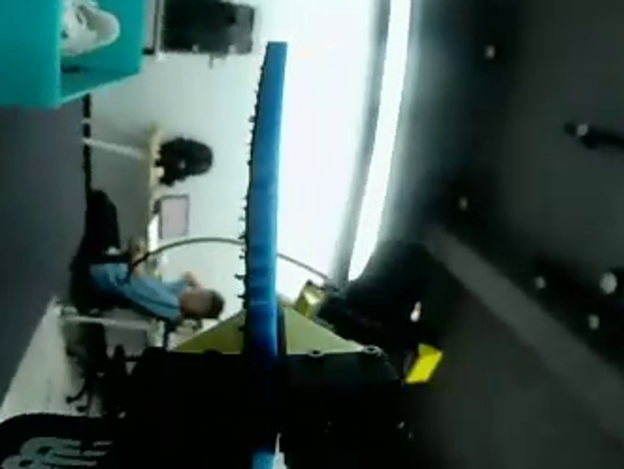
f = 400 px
| extra depth of pixel (140, 194) over pixel (536, 417) | 1.9 feet. |
| extra depth of pixel (419, 202) over pixel (504, 355) | 2.0 feet. |
| pixel (383, 70) distance from pixel (504, 355) | 8.6 feet. |
| straight-line distance pixel (419, 202) to pixel (374, 189) | 1.6 feet. |
| pixel (97, 379) distance from pixel (140, 194) | 5.5 feet. |
| depth reading for pixel (97, 379) | 9.6 feet. |
| range to pixel (374, 189) | 10.9 feet. |
